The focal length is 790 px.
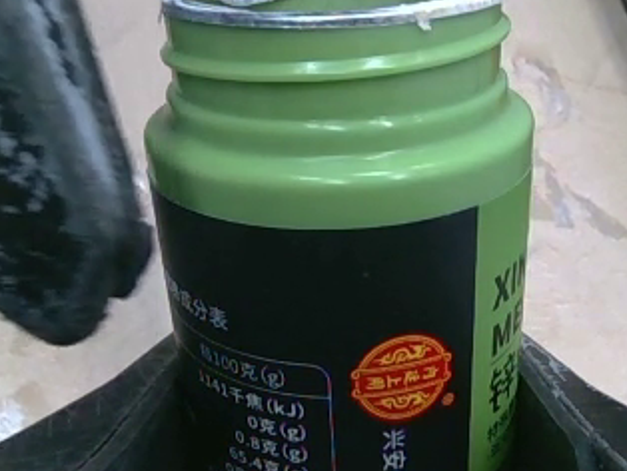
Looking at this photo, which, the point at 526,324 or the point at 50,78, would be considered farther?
the point at 526,324

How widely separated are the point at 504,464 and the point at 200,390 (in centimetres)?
4.5

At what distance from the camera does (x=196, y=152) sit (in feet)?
0.287

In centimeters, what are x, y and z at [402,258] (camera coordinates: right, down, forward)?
(1.0, 0.3, 8.5)

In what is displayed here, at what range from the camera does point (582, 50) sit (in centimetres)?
43.9

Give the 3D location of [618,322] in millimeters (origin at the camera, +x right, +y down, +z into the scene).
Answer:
(138, 39, 346)

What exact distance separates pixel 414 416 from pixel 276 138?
3.8cm

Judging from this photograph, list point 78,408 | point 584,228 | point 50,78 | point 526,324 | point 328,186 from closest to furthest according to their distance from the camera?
point 50,78 → point 328,186 → point 78,408 → point 526,324 → point 584,228

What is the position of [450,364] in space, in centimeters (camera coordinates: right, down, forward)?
(1.6, 1.5, 9.3)

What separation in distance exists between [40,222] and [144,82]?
34.0 cm

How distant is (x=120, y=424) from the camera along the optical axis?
9.5 centimetres

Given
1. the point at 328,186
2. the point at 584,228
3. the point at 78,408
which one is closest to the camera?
the point at 328,186

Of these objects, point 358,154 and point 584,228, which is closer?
point 358,154

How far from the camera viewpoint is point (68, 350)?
0.308 metres

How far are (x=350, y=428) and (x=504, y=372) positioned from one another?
2.3 centimetres

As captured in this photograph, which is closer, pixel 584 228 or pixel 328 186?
pixel 328 186

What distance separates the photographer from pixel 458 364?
0.308ft

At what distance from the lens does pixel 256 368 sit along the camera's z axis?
9.4cm

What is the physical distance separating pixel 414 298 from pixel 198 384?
3.3cm

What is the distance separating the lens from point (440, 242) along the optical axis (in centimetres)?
8.6

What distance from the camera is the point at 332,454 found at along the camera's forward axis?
3.78 inches

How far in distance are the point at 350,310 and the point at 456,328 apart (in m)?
0.014

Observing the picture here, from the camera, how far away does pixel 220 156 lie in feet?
0.281
